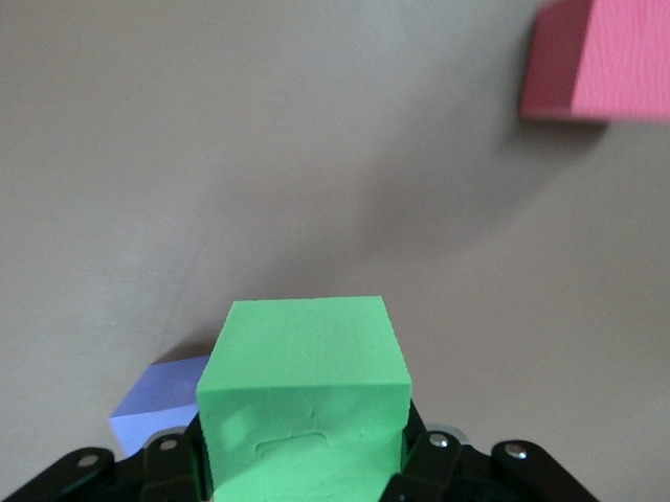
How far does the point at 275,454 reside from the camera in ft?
0.369

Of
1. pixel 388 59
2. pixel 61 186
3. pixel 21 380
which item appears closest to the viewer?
pixel 388 59

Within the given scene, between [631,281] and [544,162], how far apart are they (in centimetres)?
11.2

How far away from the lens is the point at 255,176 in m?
0.263

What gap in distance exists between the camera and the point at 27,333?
30.2 cm

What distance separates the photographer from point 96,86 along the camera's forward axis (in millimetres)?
245

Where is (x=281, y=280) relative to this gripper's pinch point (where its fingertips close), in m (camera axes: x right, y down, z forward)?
(-0.029, -0.040, 0.123)

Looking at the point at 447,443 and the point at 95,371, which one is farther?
the point at 95,371

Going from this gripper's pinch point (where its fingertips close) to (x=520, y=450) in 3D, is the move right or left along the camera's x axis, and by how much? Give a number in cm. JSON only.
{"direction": "right", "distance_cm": 5.8}

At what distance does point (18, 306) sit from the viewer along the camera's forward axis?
295mm

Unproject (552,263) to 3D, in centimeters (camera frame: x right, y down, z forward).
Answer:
(15.0, 0.7, 28.1)

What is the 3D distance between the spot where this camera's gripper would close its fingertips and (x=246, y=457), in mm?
53

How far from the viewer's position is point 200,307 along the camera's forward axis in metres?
0.294

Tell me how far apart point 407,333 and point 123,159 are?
0.749ft

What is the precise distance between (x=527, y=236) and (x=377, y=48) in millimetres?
157

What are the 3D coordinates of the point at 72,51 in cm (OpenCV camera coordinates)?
(-15.8, -12.0, 23.9)

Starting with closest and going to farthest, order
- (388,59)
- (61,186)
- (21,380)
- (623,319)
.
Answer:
(388,59) < (61,186) < (623,319) < (21,380)

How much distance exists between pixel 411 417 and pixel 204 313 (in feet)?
0.680

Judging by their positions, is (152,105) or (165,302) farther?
(165,302)

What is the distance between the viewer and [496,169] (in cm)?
26.1

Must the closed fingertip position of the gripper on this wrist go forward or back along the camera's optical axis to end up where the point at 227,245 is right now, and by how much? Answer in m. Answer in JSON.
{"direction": "forward", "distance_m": 0.115}

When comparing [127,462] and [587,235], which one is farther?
[587,235]

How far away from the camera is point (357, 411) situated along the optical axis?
11.0cm

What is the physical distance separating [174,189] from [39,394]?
0.210 m

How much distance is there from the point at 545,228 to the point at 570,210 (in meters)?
0.019

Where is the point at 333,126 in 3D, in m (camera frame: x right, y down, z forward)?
(-0.003, -0.079, 0.253)

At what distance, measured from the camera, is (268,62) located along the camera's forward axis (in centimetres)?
24.1
